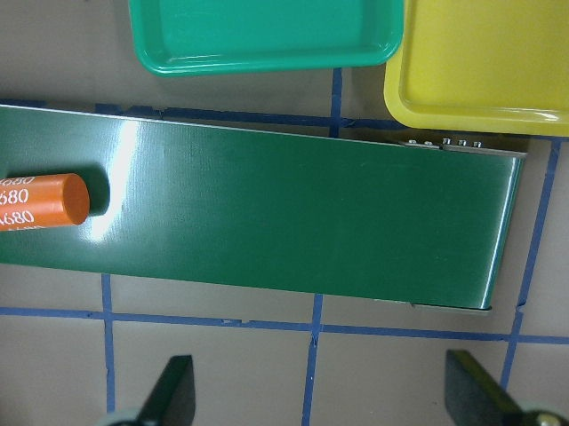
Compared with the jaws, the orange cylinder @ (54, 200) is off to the left.
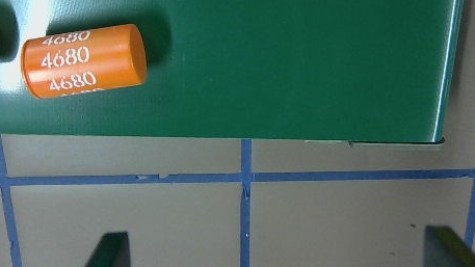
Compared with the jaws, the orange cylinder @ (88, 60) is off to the left.
